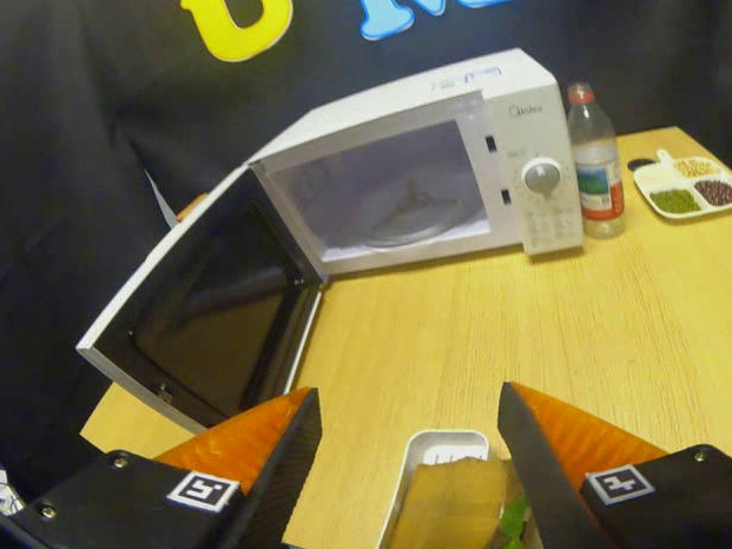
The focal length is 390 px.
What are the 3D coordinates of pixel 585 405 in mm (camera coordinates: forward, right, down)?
(280, 185, 137)

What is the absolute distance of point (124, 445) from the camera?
1.557 feet

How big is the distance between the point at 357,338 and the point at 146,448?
390mm

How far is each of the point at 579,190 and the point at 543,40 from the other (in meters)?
0.38

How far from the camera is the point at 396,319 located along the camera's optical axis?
492mm

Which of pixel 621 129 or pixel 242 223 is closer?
pixel 242 223

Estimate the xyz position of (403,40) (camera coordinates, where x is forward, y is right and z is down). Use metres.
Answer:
(0.610, 0.060, -0.511)

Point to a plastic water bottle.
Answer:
[598, 166]

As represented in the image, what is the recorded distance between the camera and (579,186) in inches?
15.66

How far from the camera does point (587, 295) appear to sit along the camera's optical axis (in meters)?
0.37

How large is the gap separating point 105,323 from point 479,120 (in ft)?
1.37

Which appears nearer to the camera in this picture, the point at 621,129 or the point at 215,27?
the point at 621,129

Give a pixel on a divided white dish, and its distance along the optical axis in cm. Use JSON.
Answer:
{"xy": [688, 186], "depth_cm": 39.3}

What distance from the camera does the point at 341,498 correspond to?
12.29 inches

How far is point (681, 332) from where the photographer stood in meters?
0.27

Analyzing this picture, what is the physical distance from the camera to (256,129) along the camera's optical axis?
0.87 meters

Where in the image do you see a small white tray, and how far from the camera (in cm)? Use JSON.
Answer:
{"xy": [455, 447], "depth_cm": 30.6}

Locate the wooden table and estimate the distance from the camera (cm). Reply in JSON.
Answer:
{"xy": [646, 333], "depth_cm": 29.6}

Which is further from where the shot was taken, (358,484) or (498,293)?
(498,293)

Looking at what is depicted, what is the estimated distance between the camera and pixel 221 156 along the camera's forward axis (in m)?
0.95

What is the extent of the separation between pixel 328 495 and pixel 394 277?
0.36 metres

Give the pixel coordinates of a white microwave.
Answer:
(459, 157)
